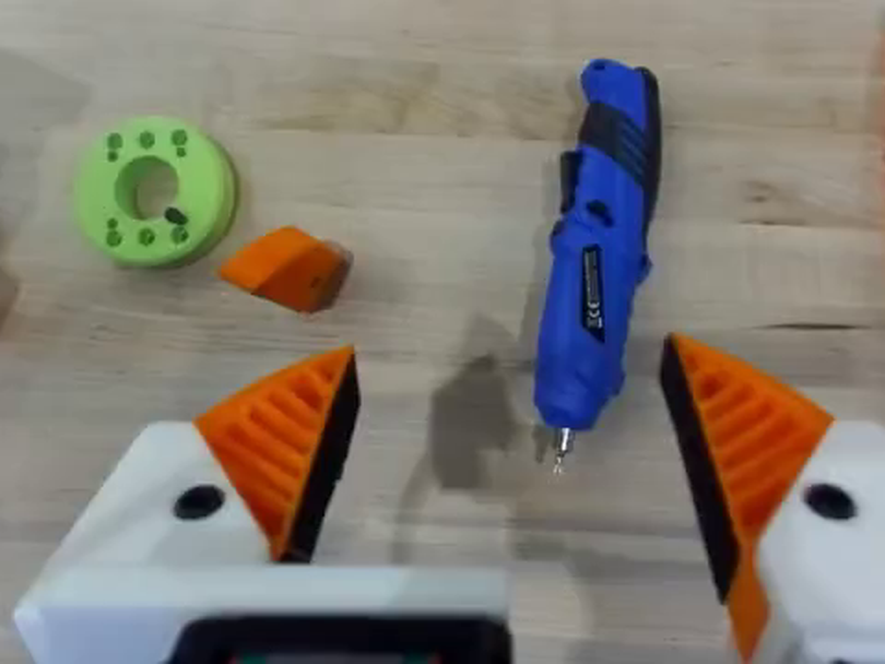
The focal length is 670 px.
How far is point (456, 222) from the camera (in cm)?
40.0
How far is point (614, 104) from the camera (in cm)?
36.7
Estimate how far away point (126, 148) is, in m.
0.39
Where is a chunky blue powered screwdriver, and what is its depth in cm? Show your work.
Position in the image: (611, 165)
Endpoints: (579, 431), (622, 64)
Size in the image = √((622 - 579)² + (431 - 64)²) = 370 px
Physical size ≈ 20.0 cm
Distance from the camera = focal length · physical size / size in the image = 670 · 20.0 / 370 = 36.2 cm
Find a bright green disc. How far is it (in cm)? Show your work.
Position in the image: (161, 240)
Endpoints: (76, 191), (235, 191)
Size in the image = 235 - 76 = 159 px
Physical size ≈ 9.0 cm
Distance from the camera = focal length · physical size / size in the image = 670 · 9.0 / 159 = 37.9 cm
